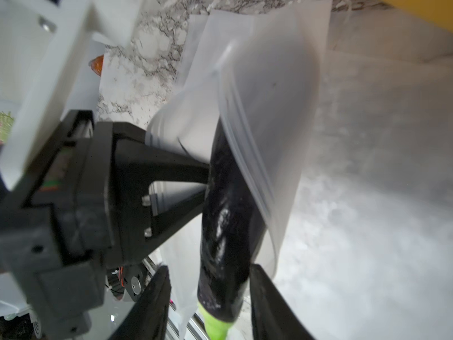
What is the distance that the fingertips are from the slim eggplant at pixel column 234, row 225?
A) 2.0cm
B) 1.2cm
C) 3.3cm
C

